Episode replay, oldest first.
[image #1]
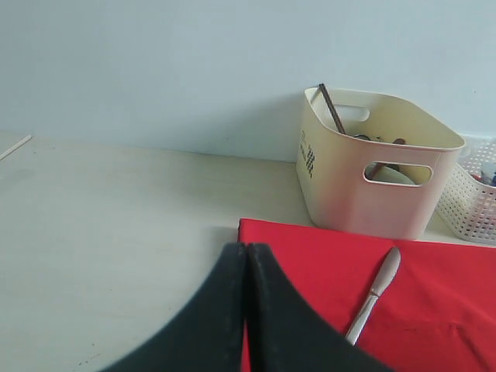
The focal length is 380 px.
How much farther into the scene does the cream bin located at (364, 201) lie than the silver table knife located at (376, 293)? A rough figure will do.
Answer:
61 mm
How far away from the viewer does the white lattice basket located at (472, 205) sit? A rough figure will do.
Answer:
507 mm
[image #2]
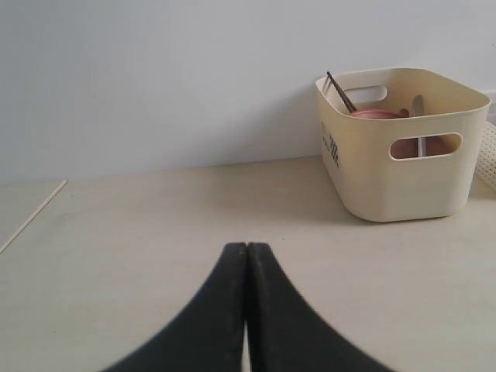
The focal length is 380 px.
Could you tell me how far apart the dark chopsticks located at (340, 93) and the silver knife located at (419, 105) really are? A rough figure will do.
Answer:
120 mm
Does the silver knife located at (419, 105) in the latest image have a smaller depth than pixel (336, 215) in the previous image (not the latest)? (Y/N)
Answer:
N
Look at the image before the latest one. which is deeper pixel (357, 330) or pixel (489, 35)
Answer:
Pixel (489, 35)
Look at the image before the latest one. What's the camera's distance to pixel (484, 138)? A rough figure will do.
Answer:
652 mm
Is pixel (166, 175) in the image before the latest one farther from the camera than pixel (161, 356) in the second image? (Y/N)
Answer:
Y
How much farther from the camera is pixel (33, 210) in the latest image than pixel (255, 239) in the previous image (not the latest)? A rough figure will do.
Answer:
154 mm
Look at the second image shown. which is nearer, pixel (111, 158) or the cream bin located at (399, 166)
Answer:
The cream bin located at (399, 166)
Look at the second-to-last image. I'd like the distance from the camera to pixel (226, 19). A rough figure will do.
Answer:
561 mm
